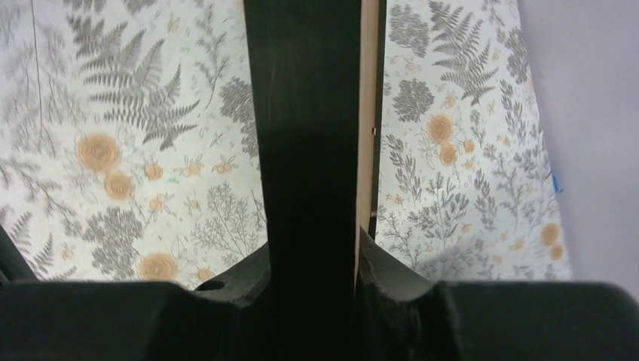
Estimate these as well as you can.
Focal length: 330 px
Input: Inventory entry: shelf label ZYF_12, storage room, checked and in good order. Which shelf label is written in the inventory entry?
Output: ZYF_12
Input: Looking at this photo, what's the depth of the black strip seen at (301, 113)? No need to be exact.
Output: I'd say 68 mm.
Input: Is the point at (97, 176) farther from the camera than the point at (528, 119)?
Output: no
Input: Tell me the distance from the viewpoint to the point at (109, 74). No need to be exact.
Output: Looks like 339 mm.
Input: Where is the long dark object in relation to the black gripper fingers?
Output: The long dark object is between the black gripper fingers.
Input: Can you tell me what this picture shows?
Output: A dark, long, flat object with a pale edge is held by a black gripper above a white surface printed with ferns and orange flowers.
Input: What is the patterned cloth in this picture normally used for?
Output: A cloth like this is normally used to cover and protect a table or other surface.
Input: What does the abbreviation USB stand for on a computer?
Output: Universal Serial Bus
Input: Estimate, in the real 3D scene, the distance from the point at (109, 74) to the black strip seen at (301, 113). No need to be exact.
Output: 363 mm
